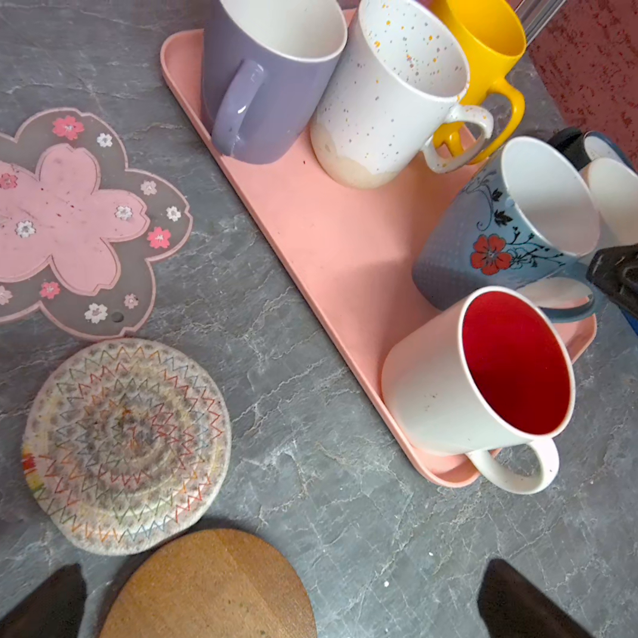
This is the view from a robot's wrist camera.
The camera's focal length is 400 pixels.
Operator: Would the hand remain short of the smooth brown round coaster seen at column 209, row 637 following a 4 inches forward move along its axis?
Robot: No.
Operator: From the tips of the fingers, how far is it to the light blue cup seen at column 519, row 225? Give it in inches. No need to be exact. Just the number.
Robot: 9
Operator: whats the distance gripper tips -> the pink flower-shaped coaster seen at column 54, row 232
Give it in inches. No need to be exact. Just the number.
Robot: 9
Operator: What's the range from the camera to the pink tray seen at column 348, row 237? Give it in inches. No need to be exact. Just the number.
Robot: 13
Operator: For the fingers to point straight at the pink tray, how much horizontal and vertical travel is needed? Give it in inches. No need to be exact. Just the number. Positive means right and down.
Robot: (2, -1)
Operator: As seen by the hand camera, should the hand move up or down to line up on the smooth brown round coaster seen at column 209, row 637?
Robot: down
